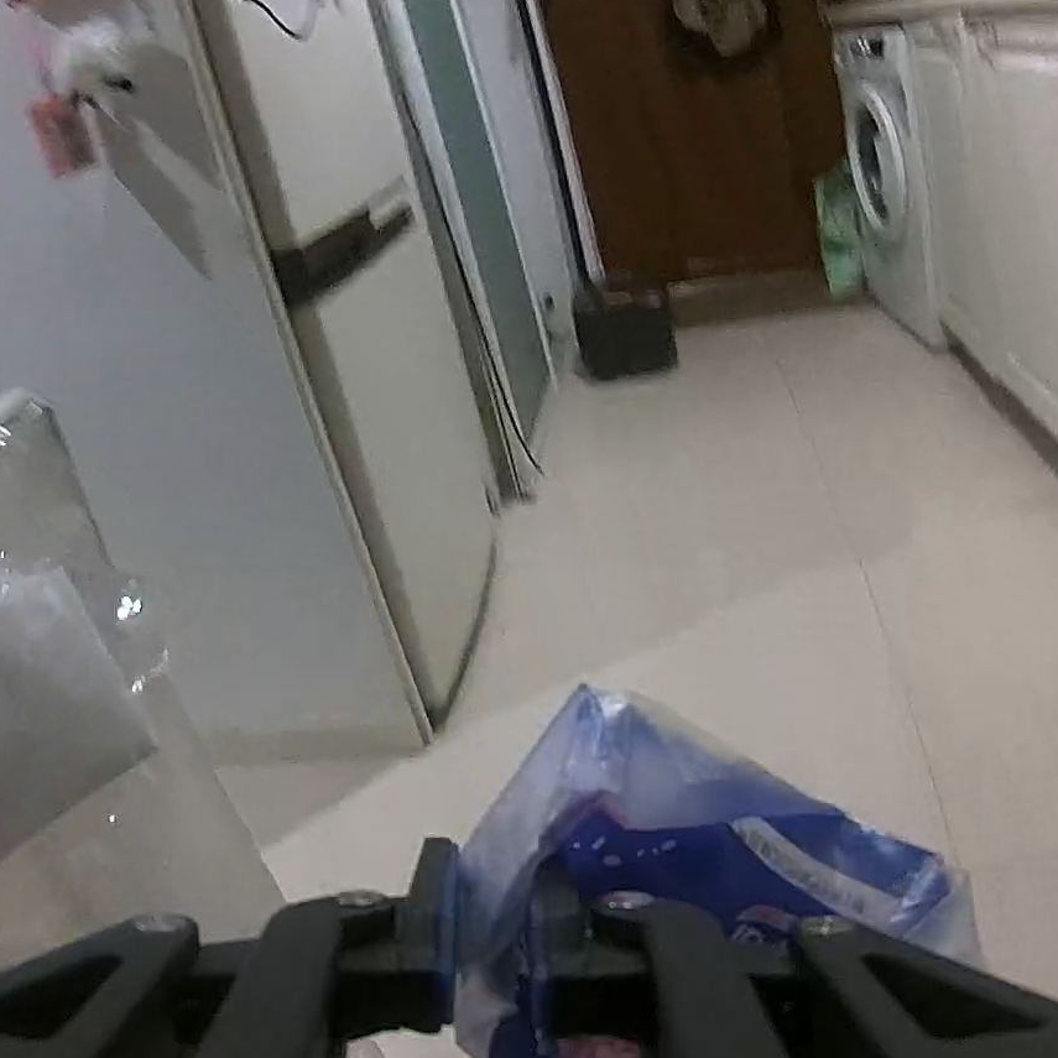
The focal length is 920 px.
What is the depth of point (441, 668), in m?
1.367
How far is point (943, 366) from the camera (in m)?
2.052
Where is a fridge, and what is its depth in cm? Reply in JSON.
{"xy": [282, 16], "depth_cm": 93.7}
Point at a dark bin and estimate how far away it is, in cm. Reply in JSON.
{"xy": [626, 334], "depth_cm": 233.7}
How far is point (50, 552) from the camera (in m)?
0.457
